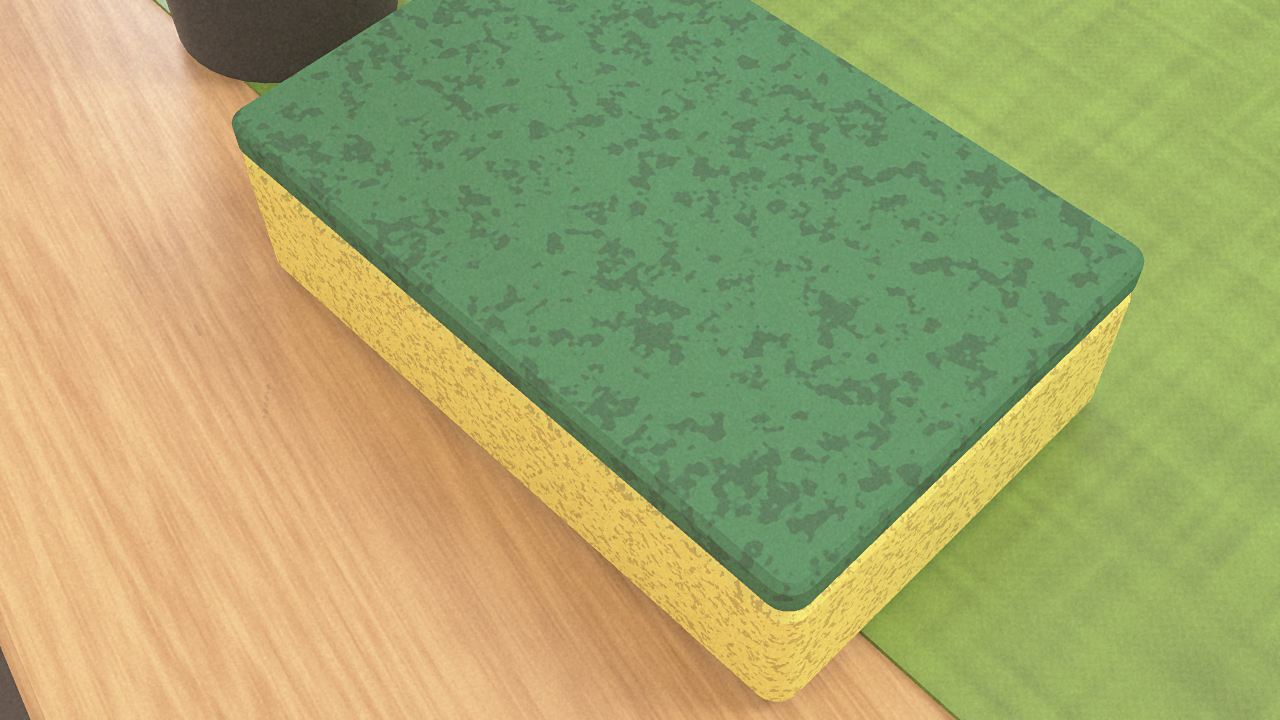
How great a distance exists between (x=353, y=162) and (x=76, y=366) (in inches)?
2.29

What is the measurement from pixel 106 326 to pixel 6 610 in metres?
0.05

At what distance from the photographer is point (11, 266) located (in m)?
0.24

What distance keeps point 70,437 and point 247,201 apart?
0.05 meters

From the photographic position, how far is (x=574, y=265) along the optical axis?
0.636ft

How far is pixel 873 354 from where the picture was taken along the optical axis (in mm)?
185

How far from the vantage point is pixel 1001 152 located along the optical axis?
248 millimetres

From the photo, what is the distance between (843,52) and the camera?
0.26m

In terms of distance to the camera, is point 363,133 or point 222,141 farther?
point 222,141

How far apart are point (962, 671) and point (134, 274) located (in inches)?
5.48

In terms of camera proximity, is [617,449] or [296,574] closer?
[617,449]

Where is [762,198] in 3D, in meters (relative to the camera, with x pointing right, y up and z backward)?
(0.016, 0.021, -0.200)

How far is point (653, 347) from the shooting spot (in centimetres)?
18.6

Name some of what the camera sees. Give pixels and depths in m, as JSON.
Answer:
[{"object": "sponge", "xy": [694, 292], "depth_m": 0.191}]

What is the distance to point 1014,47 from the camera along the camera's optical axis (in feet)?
0.86

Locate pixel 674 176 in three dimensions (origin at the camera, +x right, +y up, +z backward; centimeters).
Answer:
(0.5, 2.5, -20.3)

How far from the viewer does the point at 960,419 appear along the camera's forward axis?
7.05 inches

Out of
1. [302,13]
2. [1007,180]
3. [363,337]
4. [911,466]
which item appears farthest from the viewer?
[302,13]
